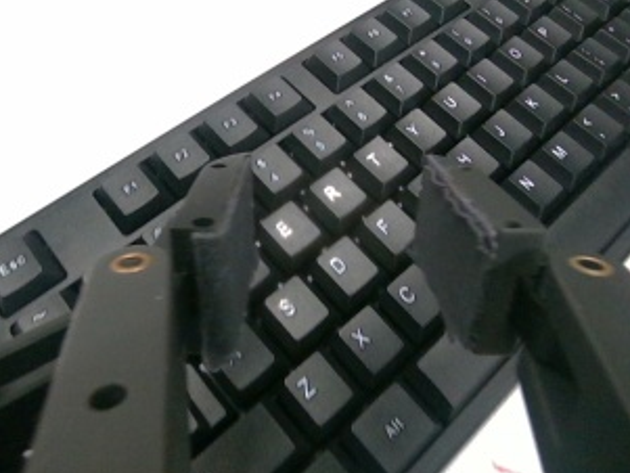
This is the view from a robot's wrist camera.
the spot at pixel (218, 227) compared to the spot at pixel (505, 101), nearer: the spot at pixel (218, 227)
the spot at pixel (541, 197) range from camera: 0.144 meters
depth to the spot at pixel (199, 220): 0.084 meters
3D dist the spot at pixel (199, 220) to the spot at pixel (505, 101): 0.130 meters
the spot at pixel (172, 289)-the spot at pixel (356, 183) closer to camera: the spot at pixel (172, 289)
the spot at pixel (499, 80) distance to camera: 0.163 meters
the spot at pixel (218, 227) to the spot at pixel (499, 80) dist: 0.129 meters
